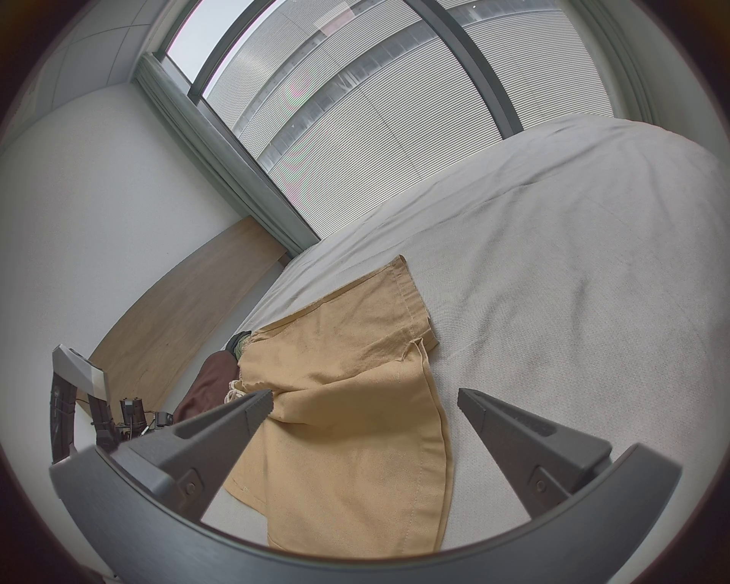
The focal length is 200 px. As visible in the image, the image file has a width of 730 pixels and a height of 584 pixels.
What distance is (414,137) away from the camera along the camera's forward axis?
0.878 metres

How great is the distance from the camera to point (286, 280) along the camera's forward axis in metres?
0.993

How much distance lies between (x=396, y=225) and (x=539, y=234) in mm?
404

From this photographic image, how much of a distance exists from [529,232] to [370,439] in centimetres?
31.4

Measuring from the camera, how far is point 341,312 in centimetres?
37.2

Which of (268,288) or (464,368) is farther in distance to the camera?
(268,288)

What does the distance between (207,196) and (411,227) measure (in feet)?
4.809

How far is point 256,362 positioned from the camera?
36.1cm

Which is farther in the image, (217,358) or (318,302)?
(217,358)

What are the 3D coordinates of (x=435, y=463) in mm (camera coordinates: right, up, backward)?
(51, -122, -108)

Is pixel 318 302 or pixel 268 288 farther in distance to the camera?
pixel 268 288

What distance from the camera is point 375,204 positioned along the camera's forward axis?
1159 mm

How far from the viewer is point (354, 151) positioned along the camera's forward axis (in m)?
0.990

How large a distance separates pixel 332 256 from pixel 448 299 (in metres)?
0.584

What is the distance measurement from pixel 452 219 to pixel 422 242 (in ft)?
0.280

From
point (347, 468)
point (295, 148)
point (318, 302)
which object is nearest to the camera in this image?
point (347, 468)

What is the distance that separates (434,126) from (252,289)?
54.92 inches

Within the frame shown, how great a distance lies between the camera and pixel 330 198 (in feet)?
3.935

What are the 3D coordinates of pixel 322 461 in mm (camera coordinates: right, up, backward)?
(-41, -166, -154)

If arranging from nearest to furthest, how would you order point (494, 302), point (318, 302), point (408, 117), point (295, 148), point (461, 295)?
point (494, 302) → point (461, 295) → point (318, 302) → point (408, 117) → point (295, 148)

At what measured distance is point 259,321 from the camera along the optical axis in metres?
0.712

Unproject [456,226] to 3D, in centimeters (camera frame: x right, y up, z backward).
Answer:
(17.8, 12.6, -34.9)

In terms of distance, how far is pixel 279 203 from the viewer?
1.187m
